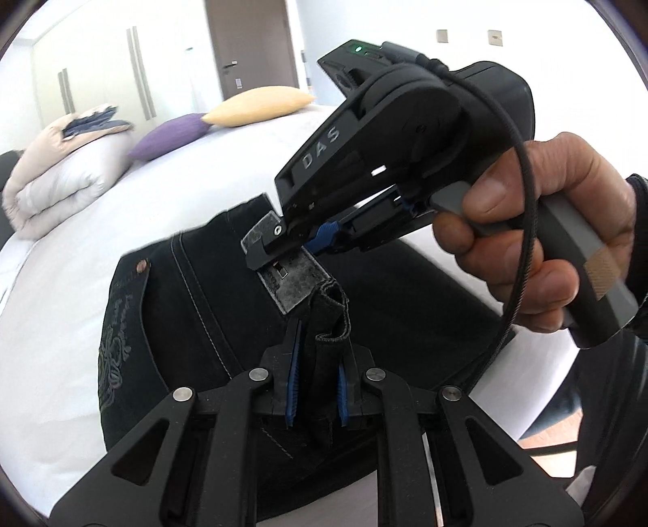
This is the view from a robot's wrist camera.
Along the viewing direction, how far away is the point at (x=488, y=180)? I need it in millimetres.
It's about 87 millimetres away.
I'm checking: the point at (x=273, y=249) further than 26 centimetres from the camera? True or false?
False
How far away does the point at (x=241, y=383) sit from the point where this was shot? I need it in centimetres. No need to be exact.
I'd say 7 centimetres.
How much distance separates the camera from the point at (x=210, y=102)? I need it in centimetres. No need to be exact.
242 centimetres.
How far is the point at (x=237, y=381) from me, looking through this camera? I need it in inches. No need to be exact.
About 3 inches.
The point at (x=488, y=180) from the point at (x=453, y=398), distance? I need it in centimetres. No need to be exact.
Around 9 centimetres, point to point.
